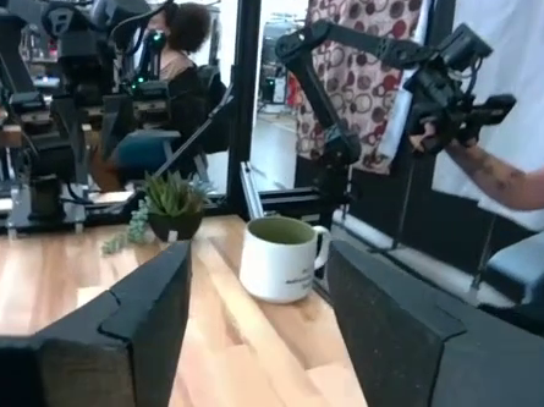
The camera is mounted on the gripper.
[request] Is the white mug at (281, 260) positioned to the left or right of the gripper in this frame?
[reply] right
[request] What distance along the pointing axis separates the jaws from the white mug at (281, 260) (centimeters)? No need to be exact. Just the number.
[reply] 34
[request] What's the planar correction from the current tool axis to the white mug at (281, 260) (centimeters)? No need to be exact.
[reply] 6 to the right and 20 down
